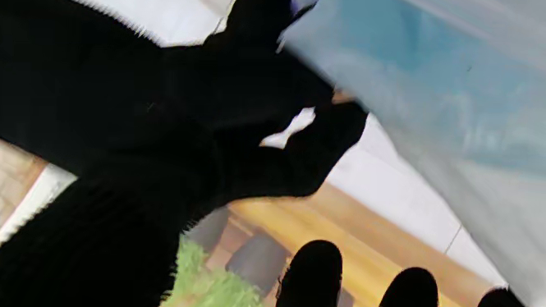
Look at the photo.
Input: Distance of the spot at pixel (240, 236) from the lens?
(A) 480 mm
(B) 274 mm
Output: (A) 480 mm
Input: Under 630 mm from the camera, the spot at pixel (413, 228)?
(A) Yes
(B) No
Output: (A) Yes
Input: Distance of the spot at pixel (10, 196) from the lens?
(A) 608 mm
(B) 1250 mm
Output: (A) 608 mm
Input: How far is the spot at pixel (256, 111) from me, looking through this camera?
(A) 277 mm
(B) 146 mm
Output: (B) 146 mm
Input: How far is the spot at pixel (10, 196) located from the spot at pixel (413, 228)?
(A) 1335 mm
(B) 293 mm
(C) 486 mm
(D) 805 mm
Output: (C) 486 mm
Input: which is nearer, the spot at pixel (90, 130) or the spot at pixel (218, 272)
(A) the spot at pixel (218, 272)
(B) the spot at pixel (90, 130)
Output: (B) the spot at pixel (90, 130)
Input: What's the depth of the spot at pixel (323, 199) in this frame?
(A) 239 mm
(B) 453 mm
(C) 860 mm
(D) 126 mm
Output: (B) 453 mm
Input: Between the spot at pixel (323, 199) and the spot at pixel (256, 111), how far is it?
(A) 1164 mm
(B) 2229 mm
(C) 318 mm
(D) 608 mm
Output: (C) 318 mm
